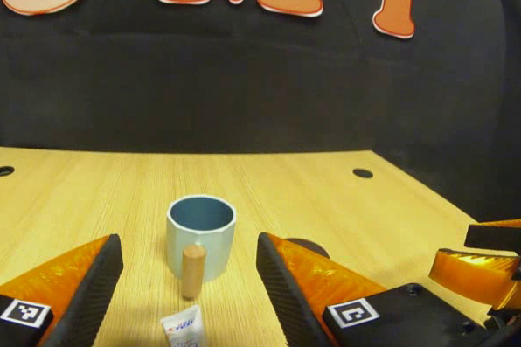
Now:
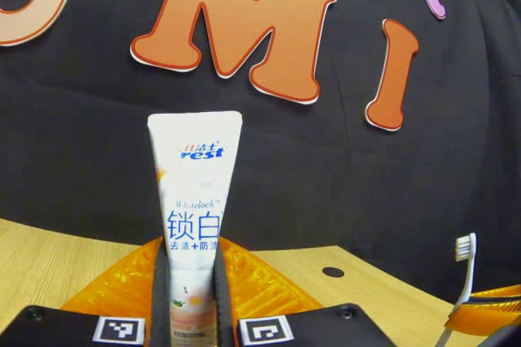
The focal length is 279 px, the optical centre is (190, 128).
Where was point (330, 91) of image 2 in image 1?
[334, 4]
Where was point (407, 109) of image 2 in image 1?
[417, 18]
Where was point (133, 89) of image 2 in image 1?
[166, 24]
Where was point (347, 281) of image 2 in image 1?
[376, 183]
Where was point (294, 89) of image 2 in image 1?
[299, 5]
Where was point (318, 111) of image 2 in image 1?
[325, 22]
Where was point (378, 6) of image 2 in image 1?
out of view
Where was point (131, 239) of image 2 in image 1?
[184, 148]
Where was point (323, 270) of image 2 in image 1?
[354, 171]
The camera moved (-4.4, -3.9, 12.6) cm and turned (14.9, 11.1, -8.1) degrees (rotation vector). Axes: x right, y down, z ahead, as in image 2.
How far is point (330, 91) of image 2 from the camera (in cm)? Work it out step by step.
Same point in image 1: (334, 4)
Lens distortion: too large to triangulate
Estimated depth ≈ 54.9 cm
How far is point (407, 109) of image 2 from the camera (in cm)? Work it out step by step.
Same point in image 1: (417, 18)
Lens distortion: too large to triangulate
Estimated depth ≈ 60.8 cm
